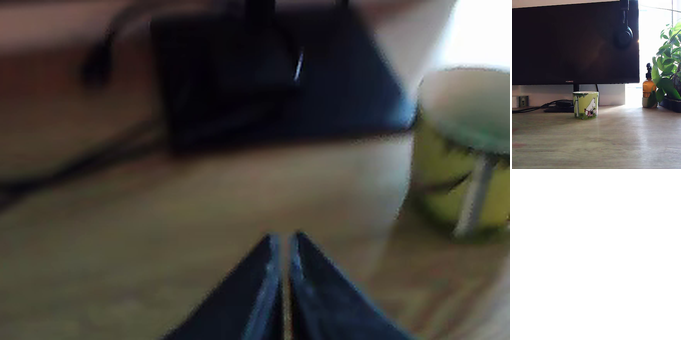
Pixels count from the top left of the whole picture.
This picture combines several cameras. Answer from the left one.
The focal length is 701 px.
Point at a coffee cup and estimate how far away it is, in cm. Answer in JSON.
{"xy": [487, 153], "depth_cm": 36.5}
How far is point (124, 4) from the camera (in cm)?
62.4
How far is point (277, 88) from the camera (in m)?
0.496
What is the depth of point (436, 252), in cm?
40.2
